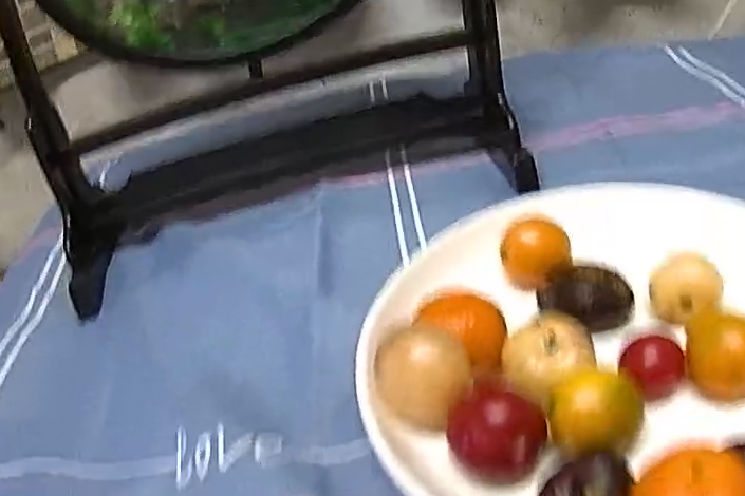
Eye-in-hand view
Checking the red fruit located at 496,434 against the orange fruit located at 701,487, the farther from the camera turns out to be the red fruit.
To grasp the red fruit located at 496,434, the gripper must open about 3.9 centimeters.
